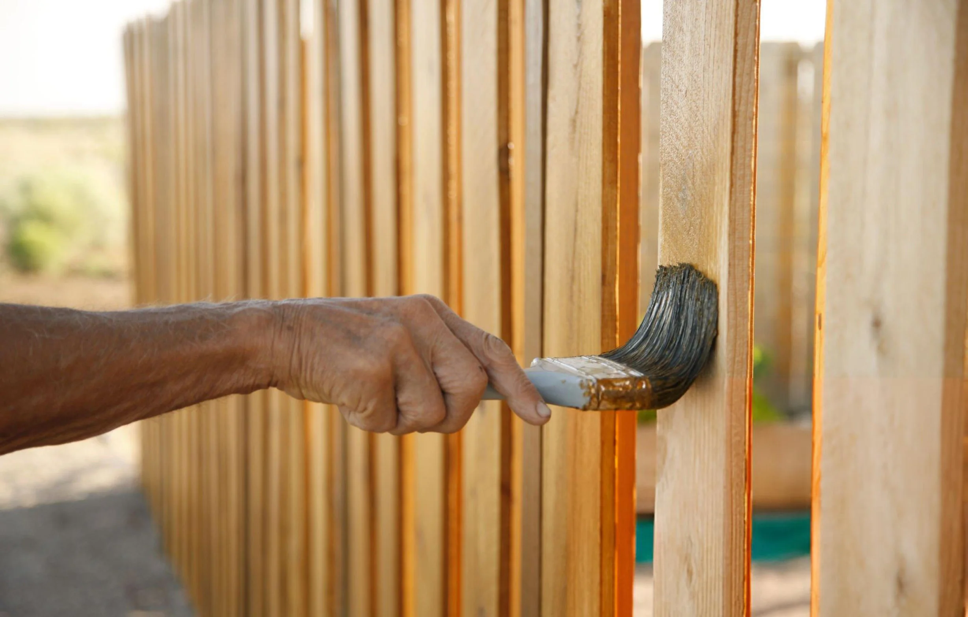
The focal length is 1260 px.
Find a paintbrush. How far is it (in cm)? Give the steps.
Position in the image: (642, 355)
Opposite edges: (489, 399), (717, 304)
Apparent span = sqrt((717 - 489)^2 + (399 - 304)^2) = 247 px
Real span: about 16.0 cm
Depth = focal length * real span / apparent span = 1260 * 16.0 / 247 = 81.6 cm
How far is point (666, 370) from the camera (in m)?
0.806
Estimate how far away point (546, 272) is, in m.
0.897
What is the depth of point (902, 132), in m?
0.781
